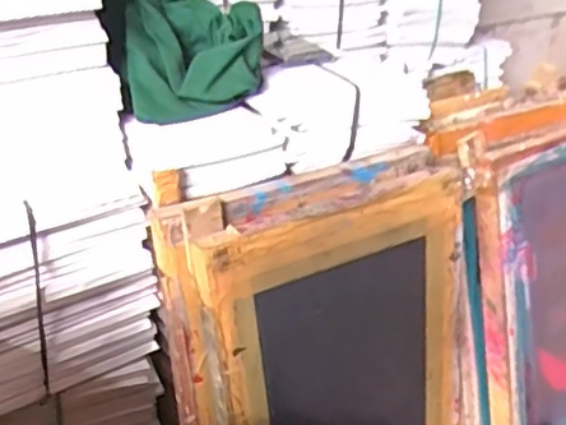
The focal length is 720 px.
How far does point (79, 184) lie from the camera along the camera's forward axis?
2.678ft

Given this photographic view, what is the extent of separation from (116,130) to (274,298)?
270mm

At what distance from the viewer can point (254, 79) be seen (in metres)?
0.847

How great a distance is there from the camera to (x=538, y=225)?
95.6 cm

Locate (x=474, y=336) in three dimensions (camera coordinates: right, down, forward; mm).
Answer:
(262, 170, 981)

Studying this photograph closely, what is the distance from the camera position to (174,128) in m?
0.849

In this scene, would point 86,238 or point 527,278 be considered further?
point 527,278

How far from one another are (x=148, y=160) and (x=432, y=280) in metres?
0.380

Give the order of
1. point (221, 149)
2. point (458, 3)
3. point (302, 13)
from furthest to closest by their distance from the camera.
1. point (458, 3)
2. point (302, 13)
3. point (221, 149)

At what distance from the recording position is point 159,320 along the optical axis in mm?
925

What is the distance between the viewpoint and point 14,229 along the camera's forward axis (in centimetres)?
78.8

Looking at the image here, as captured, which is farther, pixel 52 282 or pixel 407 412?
pixel 407 412

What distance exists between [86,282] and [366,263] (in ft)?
1.105

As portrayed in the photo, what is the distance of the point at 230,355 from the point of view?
766mm

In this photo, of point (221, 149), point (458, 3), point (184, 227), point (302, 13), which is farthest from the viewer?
point (458, 3)

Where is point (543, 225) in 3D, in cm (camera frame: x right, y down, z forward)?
(34.3, 1.8, 96.0)

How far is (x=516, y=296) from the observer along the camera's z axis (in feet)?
3.127

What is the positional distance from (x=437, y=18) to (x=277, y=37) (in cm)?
31.5

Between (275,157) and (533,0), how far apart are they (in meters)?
1.114

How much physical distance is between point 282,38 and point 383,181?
1.157 feet

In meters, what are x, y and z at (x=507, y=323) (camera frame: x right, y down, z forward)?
(0.301, 0.150, 0.965)

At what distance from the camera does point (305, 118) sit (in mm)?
857

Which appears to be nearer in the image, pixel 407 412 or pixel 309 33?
pixel 407 412
